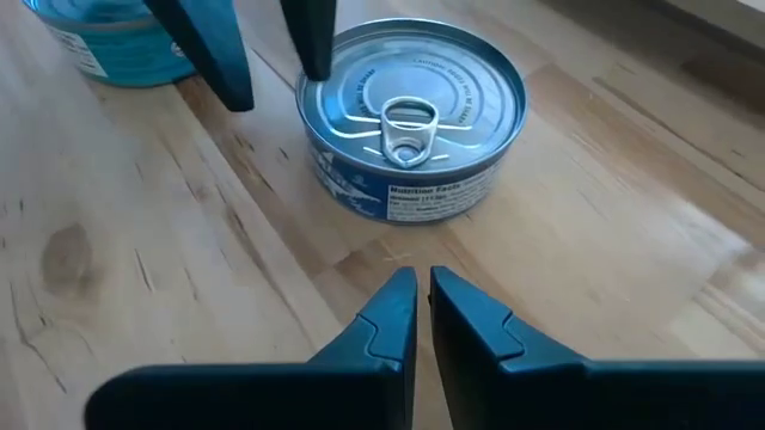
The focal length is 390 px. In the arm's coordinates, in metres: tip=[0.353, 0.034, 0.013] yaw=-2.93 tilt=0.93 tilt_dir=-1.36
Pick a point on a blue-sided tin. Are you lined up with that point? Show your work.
Blue-sided tin: pixel (415, 112)
Spot straight below the gripper: (421, 314)
Gap right in the picture ≈ -0.002 m
Gap up in the picture ≈ 0.061 m
Picture right, in the arm's axes = (cos(yaw), sin(yaw)) = (cos(-2.93), sin(-2.93)) = (-0.978, -0.210)
Picture up, in the arm's axes = (-sin(yaw), cos(yaw)) = (0.210, -0.978)
Move = gap right · picture right + gap up · picture up = -0.002 · (-0.978, -0.210) + 0.061 · (0.210, -0.978) = (0.015, -0.059) m
New position = tip + move = (0.353, 0.034) + (0.015, -0.059) = (0.368, -0.025) m
Distance to move = √(0.015² + (-0.059)²) = 0.061 m
Lined up (within 0.02 m)? 0.061 ≥ 0.02, so no
